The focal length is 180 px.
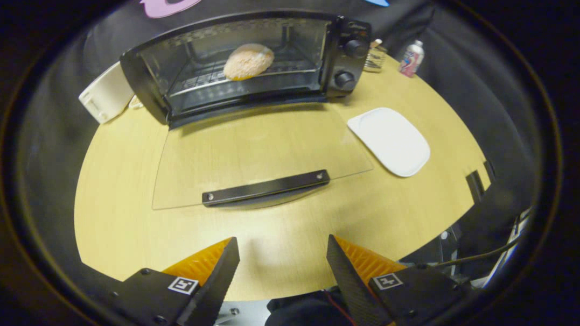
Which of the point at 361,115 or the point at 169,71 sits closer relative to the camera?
the point at 169,71

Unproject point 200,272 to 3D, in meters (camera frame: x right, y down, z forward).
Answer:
(-0.053, 0.074, 0.075)

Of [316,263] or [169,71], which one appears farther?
[169,71]

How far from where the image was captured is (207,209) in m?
0.206

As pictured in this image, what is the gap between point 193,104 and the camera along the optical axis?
0.258 meters

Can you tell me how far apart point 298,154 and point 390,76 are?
450 mm

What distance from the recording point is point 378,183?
220 mm

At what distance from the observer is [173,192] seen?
0.212m

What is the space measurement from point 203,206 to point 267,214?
0.296 feet

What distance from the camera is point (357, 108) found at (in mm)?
313

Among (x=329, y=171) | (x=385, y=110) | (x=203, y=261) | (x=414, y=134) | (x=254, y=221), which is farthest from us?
(x=385, y=110)

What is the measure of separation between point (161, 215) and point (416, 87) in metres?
0.710

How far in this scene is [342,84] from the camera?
24.6 cm

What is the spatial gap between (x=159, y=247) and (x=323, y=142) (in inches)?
11.98

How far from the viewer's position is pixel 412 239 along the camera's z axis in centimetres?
16.9

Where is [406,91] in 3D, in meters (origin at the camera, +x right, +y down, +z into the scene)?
(0.321, -0.232, 0.371)

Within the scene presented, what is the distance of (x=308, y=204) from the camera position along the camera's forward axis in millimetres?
207
